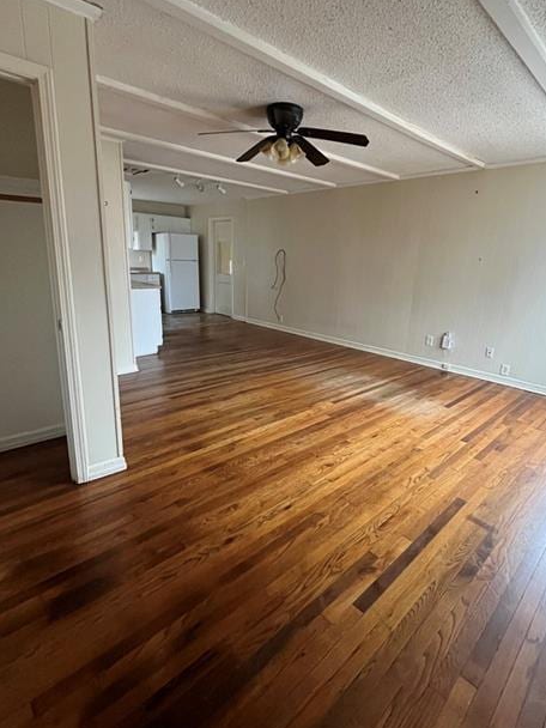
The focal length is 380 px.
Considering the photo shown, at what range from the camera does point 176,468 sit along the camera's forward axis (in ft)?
8.29

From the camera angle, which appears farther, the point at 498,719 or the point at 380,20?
the point at 380,20

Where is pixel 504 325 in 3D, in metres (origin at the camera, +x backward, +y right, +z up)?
(-4.24, 2.68, 0.45)

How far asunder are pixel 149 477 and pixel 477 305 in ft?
13.3

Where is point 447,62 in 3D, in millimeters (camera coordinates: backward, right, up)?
(-2011, 972, 1675)

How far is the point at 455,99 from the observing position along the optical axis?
248 cm

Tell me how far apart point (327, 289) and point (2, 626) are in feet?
18.0

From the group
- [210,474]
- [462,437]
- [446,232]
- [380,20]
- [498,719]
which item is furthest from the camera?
[446,232]

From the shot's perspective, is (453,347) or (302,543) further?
(453,347)

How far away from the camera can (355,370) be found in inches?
187

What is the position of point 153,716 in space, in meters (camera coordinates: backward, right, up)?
(-1.20, -0.36, -1.07)

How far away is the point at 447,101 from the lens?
2.50 m

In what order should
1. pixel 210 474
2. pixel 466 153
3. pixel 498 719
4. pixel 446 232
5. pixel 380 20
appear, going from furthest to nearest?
pixel 446 232, pixel 466 153, pixel 210 474, pixel 380 20, pixel 498 719

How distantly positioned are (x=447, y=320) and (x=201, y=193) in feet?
16.2

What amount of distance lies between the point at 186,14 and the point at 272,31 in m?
0.42

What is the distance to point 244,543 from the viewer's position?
6.27 ft

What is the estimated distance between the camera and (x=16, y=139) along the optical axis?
8.07ft

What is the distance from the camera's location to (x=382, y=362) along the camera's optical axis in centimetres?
519

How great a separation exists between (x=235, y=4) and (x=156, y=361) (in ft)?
12.8

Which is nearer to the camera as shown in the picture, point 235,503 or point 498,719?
point 498,719

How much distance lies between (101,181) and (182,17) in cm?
87

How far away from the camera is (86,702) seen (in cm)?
124

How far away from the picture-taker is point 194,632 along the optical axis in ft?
4.81
